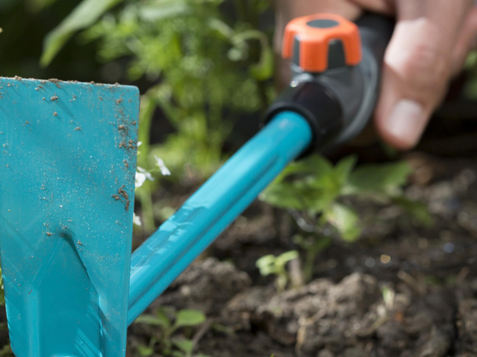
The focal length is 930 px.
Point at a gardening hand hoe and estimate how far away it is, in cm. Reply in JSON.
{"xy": [97, 202], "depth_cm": 44.2}
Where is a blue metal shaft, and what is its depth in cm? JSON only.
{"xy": [214, 207], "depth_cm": 49.5}
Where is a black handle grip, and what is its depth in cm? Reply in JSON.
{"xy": [339, 89], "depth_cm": 59.6}
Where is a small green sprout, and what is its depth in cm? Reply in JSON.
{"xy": [332, 199], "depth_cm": 67.3}
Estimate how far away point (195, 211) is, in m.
0.49
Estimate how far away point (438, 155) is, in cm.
90.7
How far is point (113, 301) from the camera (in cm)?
44.7
